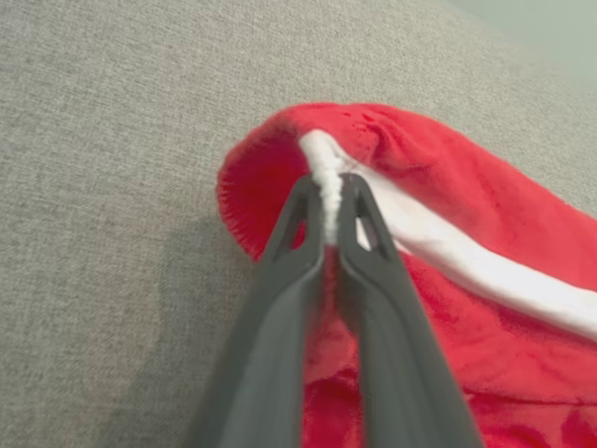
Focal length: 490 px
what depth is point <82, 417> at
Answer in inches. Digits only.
5

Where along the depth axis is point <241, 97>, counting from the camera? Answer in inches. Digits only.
7

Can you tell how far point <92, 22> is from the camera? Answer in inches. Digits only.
7

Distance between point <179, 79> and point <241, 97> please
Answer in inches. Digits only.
1

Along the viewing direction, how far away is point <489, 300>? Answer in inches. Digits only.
6

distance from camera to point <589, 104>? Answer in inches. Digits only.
15

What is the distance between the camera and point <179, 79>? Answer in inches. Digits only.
7

